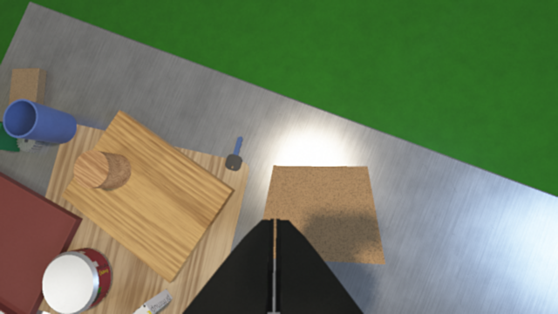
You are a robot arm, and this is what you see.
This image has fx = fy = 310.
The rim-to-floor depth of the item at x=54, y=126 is 6 cm.
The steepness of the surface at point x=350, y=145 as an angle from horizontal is 0°.
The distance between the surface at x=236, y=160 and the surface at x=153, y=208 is 13 cm.
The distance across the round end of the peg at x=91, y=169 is 5 cm.
